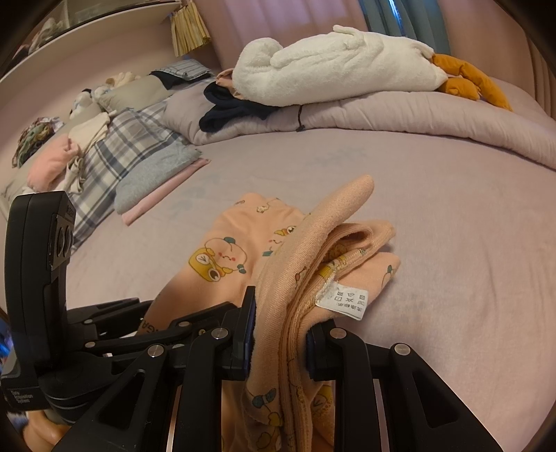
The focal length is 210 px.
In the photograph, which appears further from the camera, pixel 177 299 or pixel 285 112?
pixel 285 112

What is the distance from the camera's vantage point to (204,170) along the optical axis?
0.460 meters

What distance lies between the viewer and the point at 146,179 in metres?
0.416

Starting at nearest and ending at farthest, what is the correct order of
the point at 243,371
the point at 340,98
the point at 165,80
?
the point at 243,371 < the point at 340,98 < the point at 165,80

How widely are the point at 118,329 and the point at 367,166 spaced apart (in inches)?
13.56

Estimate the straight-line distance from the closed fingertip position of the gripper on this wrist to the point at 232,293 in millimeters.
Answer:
46

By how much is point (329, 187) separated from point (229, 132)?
0.453 meters

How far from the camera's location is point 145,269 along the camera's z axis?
26.2 cm

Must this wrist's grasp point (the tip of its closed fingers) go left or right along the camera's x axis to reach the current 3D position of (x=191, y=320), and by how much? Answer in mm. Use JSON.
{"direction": "left", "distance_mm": 55}

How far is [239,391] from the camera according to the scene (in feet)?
0.263

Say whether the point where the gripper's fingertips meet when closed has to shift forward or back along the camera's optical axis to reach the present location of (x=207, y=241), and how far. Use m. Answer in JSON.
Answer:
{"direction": "forward", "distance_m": 0.050}

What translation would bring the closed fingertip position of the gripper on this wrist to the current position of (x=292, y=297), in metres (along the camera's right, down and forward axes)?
(0.004, -0.014, -0.046)

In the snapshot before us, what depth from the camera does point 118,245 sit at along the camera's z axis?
34.9 centimetres

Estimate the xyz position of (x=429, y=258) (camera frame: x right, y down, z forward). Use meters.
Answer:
(0.131, 0.016, 0.152)

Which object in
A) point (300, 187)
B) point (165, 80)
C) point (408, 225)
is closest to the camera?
point (408, 225)

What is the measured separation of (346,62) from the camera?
0.981ft

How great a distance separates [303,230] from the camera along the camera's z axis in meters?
0.093

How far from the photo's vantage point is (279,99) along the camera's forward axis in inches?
16.14

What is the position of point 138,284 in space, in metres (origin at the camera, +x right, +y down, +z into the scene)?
(-0.191, 0.061, 0.243)

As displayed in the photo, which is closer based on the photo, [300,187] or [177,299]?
[177,299]

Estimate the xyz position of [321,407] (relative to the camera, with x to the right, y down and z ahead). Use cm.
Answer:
(2.3, 9.0, 8.8)

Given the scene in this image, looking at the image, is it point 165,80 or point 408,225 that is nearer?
point 408,225

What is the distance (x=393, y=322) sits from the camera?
0.422 ft

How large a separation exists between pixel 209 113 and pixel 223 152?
167 mm

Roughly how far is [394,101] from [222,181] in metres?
0.377

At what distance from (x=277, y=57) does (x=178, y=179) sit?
1.192ft

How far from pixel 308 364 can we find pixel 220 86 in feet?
2.154
